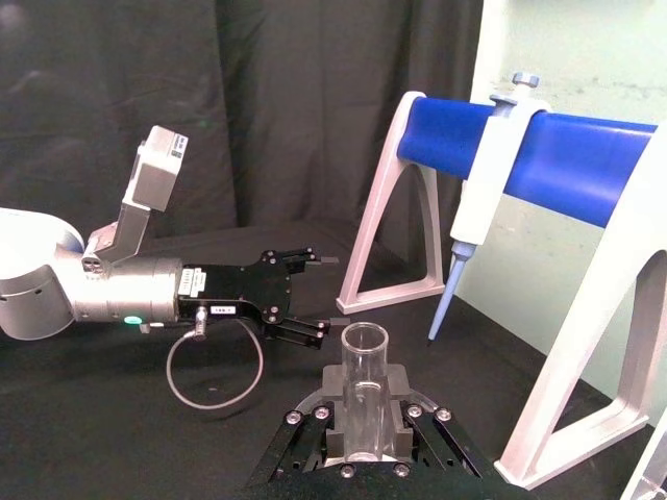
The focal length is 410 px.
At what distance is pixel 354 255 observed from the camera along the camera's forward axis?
0.537 meters

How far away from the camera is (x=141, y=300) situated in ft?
1.105

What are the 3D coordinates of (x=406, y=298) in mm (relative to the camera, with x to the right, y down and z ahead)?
(106, 68, 589)

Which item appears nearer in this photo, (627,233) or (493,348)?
(627,233)

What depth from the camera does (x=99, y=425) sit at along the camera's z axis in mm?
364

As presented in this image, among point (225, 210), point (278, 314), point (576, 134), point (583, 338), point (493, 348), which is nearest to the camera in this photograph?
point (583, 338)

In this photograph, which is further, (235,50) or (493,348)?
(235,50)

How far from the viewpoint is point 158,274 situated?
1.126ft

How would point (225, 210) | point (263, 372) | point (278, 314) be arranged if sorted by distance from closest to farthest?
1. point (278, 314)
2. point (263, 372)
3. point (225, 210)

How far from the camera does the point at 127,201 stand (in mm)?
273

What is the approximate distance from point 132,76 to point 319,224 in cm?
41.7

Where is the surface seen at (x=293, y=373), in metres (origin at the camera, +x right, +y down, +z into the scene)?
(-0.042, 0.130, 0.436)

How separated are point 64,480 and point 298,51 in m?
0.691

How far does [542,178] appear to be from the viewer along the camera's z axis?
0.317 m

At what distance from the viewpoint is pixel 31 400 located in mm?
388

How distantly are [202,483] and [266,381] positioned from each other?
0.393ft

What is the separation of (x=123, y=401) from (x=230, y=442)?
0.121 m

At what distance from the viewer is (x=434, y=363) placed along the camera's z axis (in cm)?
46.6

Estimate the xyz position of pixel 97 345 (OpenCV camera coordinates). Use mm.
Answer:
(-270, 109, 468)

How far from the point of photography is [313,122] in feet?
2.600

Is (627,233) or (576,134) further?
(576,134)

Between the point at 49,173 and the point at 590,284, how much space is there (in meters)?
0.738

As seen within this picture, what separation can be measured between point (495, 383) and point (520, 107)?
0.284m
